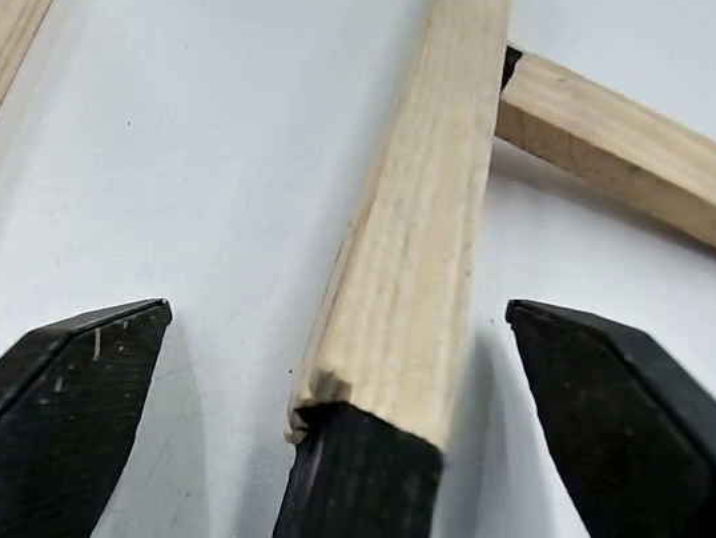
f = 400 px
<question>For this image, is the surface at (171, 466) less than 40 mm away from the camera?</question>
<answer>no</answer>
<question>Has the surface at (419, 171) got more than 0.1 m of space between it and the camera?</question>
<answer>no</answer>
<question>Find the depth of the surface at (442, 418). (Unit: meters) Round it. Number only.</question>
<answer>0.06</answer>
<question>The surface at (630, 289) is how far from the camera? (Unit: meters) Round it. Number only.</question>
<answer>0.12</answer>
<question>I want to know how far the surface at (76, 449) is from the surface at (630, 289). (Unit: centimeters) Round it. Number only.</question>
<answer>14</answer>
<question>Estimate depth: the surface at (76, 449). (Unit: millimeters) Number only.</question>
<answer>62</answer>
